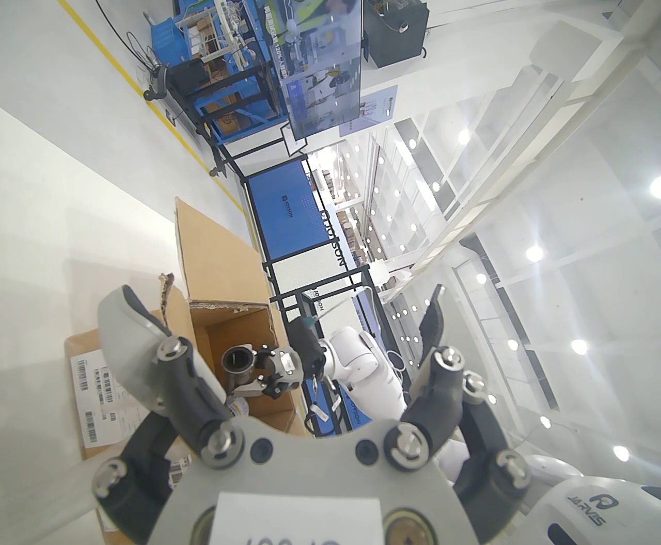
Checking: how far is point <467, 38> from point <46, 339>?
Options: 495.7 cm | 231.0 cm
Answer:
495.7 cm
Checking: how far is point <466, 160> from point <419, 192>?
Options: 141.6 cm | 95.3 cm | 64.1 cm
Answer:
95.3 cm
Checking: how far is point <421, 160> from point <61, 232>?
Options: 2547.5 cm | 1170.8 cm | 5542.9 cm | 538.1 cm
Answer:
538.1 cm
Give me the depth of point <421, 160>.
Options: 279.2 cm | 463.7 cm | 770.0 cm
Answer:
463.7 cm
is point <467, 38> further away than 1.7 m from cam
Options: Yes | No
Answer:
Yes
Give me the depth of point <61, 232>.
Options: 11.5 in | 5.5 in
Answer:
11.5 in
